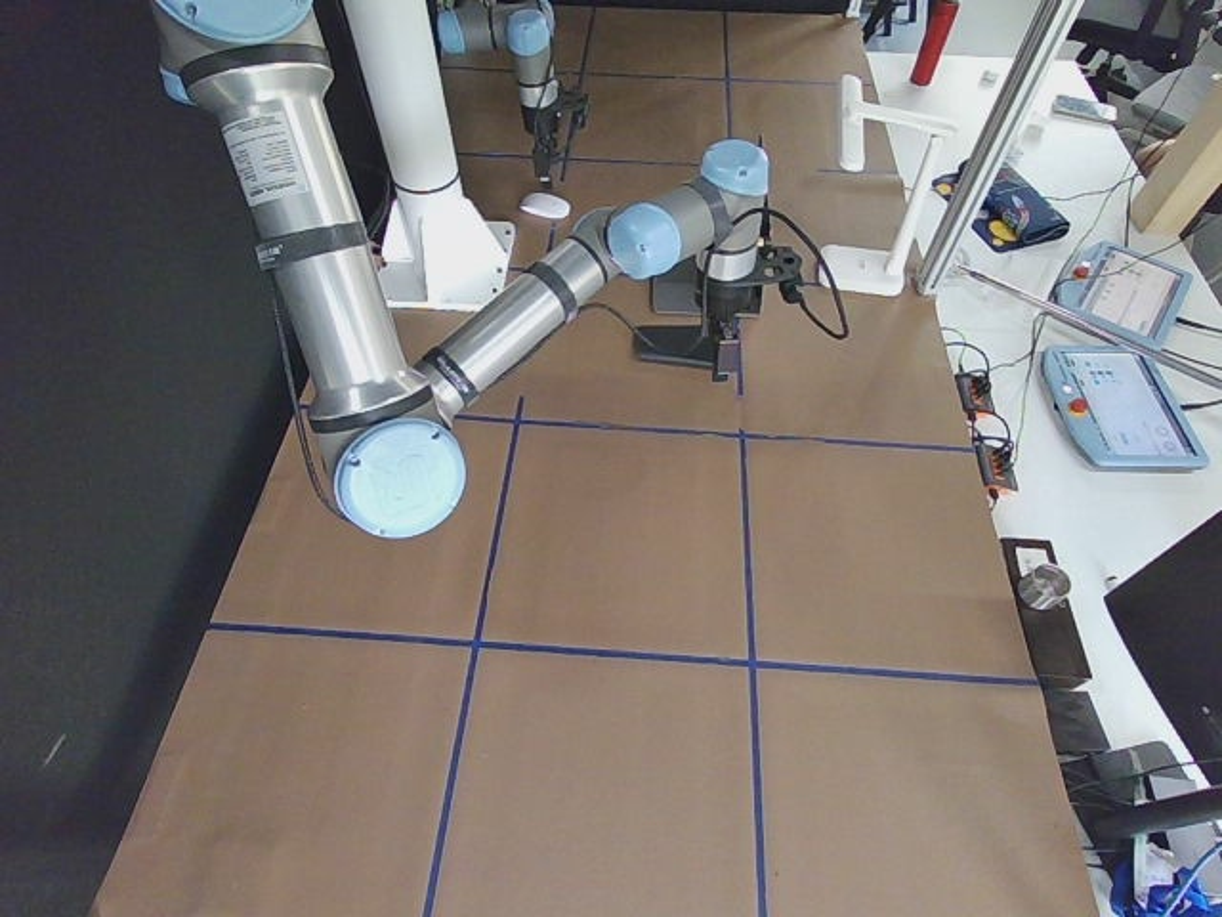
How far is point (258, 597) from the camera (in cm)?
106.5
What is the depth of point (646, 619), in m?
1.04
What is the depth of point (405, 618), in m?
1.05
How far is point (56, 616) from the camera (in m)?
0.86
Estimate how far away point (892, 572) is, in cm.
109.0
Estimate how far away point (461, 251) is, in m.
1.37
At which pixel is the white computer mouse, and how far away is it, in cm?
(541, 203), 158.0 cm
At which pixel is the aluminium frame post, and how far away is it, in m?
(928, 279), 1.412 m
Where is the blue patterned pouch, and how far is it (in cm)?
(1014, 211), 172.2 cm
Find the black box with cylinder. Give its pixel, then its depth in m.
(1041, 585), 1.085 m
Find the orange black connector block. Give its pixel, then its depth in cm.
(991, 434), 136.2 cm
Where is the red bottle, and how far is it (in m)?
(938, 29), 2.004 m
